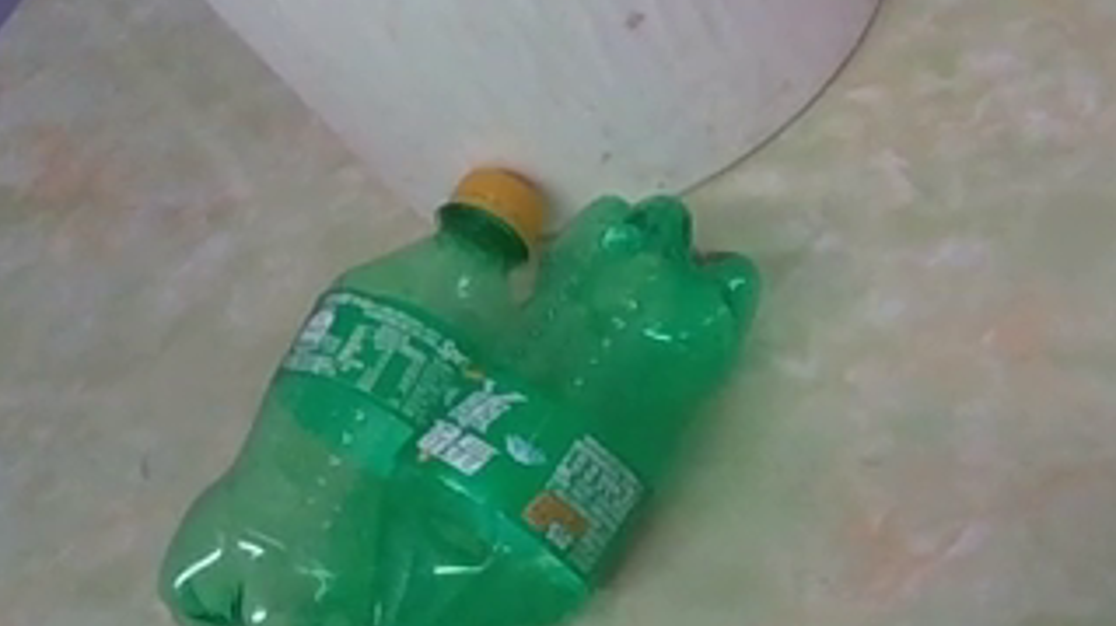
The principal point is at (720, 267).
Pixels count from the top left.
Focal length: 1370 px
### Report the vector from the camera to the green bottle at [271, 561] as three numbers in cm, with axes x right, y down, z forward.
(-12.0, 7.8, 36.2)

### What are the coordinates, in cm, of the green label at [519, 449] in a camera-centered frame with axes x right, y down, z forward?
(-5.0, 4.5, 33.7)

